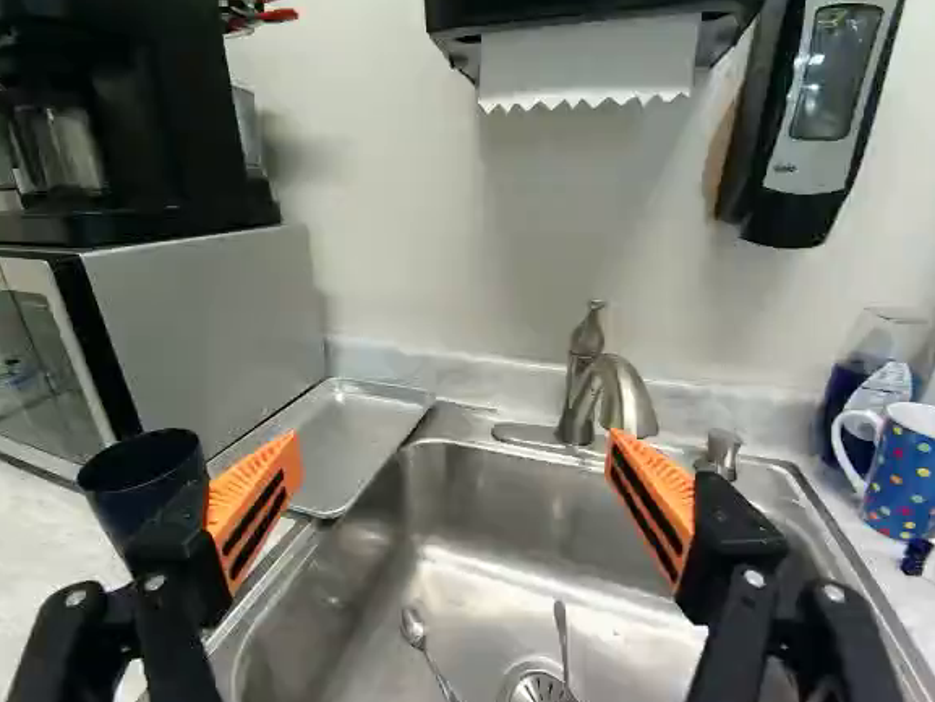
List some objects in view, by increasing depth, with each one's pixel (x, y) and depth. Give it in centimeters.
- metal faucet: [613, 381], 38.3 cm
- soap dispenser: [587, 339], 53.2 cm
- metal tray: [347, 430], 65.5 cm

